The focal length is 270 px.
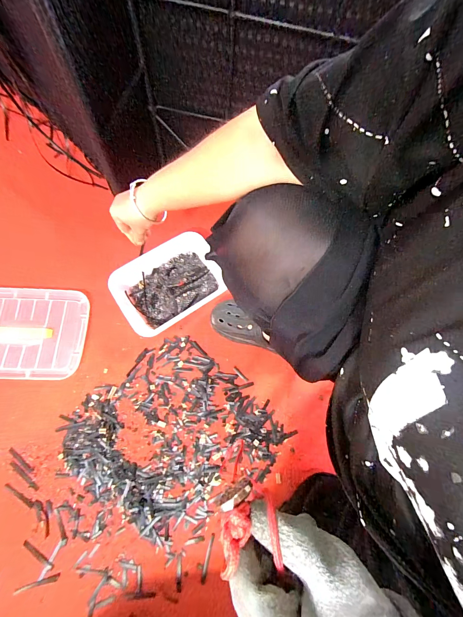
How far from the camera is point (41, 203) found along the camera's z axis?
35.42 inches

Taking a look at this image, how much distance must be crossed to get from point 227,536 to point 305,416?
587 millimetres

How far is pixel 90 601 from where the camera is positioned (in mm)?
574

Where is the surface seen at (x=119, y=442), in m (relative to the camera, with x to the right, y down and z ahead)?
(-0.273, 0.327, 0.670)

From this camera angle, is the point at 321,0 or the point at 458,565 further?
the point at 321,0

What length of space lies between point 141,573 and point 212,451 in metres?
0.282

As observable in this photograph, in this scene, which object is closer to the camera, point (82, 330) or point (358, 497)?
point (358, 497)

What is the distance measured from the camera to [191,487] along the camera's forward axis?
646 mm

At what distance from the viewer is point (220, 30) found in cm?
57.9

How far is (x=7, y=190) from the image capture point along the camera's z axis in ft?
2.885

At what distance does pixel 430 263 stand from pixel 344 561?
0.207 m

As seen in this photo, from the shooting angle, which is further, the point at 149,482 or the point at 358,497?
the point at 149,482

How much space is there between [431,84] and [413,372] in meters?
0.176

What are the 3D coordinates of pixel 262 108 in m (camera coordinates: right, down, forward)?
(0.029, -0.191, 0.260)

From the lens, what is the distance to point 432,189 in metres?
0.188

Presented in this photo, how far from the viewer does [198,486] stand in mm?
647

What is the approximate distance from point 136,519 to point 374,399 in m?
0.657

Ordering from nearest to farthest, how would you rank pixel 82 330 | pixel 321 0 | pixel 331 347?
pixel 331 347 < pixel 321 0 < pixel 82 330

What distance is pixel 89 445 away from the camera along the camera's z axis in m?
0.660

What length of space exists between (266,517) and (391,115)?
286 mm

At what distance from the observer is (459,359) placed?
163 millimetres

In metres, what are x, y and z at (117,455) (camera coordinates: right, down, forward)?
(-0.276, 0.353, 0.659)

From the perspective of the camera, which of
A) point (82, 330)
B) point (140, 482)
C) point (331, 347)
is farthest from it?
point (82, 330)
